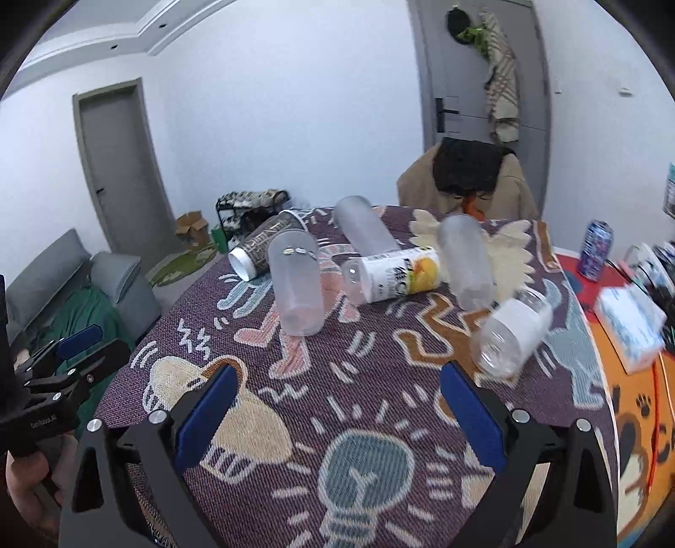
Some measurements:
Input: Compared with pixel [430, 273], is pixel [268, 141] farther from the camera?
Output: Yes.
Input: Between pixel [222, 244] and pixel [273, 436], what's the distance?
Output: 2.31 metres.
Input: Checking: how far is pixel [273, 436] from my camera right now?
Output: 0.22 metres.
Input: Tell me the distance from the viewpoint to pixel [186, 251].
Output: 2.48 metres.
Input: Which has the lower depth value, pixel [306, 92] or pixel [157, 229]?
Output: Pixel [306, 92].
